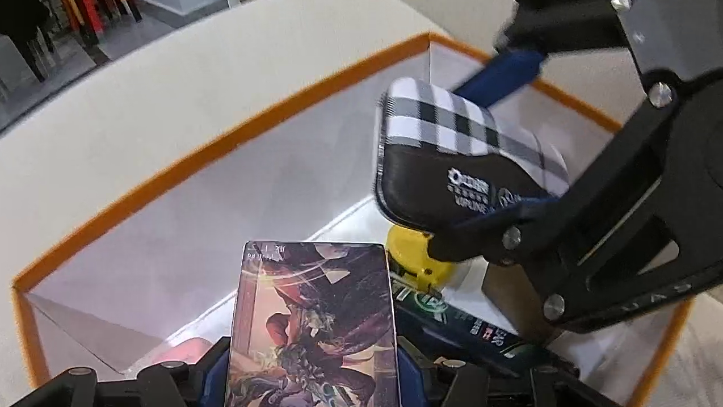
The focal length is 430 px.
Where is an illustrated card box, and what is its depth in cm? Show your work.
Pixel: (311, 355)
Edge pixels: (229, 353), (395, 353)
Apparent span = 395 − 229 = 166 px
Physical span ≈ 5.2 cm
Distance = focal length × physical span ÷ apparent span = 430 × 5.2 ÷ 166 = 13.5 cm
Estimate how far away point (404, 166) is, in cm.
14.4
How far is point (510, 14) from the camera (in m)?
0.345
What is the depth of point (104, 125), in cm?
33.9
